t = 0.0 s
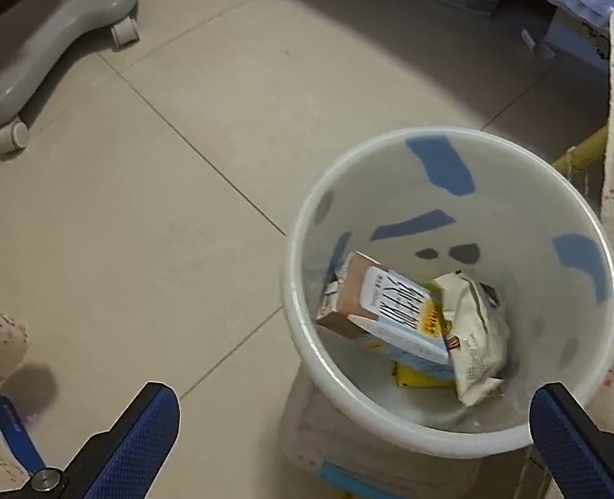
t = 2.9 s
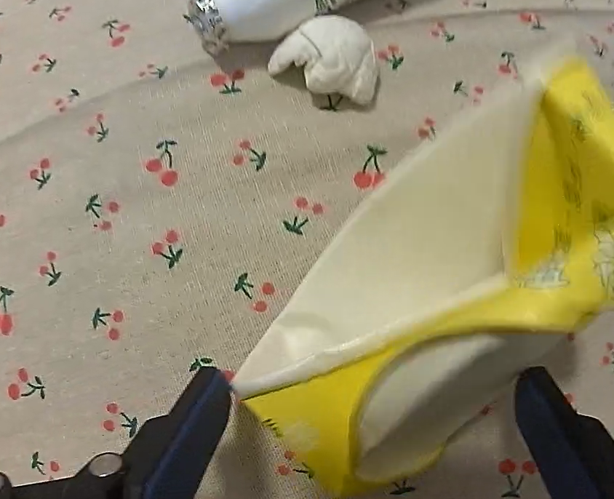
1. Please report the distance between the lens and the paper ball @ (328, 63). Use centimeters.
~15.1 centimeters
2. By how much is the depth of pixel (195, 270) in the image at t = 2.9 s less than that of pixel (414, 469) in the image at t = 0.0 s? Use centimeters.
17.2 centimeters
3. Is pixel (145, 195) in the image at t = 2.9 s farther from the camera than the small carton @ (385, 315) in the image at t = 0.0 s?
no
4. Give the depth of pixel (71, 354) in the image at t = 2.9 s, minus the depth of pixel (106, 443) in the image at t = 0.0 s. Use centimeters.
6.9 centimeters
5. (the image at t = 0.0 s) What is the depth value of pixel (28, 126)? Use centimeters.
~70.7 centimeters
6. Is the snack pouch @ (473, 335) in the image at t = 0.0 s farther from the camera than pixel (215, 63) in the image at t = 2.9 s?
yes
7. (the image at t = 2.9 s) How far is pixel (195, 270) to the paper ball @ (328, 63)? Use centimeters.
~8.6 centimeters
